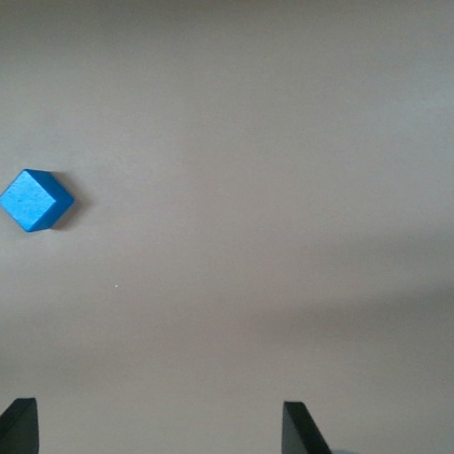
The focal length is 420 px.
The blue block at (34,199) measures 6.2 cm across.
